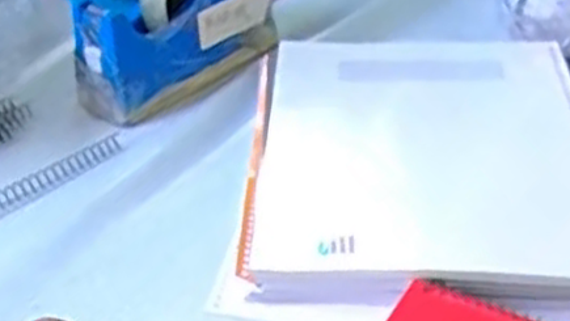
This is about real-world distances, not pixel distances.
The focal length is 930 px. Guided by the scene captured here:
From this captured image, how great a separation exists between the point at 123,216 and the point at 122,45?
14.0cm

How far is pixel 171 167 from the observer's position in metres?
0.623

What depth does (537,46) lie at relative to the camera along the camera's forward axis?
68.5cm

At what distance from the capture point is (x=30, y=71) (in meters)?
0.727

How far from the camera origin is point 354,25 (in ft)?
2.545

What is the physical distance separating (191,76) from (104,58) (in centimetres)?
7.6

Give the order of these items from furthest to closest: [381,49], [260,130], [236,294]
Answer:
[381,49]
[260,130]
[236,294]

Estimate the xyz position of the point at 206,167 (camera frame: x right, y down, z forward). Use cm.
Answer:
(-5.2, 0.4, 61.5)

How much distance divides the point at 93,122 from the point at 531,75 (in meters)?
0.307

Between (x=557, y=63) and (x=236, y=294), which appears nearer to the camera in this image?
(x=236, y=294)

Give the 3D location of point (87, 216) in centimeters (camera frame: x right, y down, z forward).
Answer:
(-12.6, 3.6, 58.7)

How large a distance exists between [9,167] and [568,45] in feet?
1.321

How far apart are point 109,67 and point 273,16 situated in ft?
0.511

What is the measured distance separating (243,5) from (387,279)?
0.948ft

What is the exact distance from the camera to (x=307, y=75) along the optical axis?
667 millimetres

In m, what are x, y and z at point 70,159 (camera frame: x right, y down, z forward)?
(-0.147, -0.001, 0.630)

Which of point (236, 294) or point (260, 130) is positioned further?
point (260, 130)

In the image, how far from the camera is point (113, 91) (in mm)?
660

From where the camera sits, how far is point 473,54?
2.210ft

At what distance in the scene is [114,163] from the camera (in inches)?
25.21

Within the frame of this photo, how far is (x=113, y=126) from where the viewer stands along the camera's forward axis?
0.664 meters

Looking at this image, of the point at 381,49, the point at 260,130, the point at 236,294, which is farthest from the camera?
the point at 381,49

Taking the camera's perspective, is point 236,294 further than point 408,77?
No
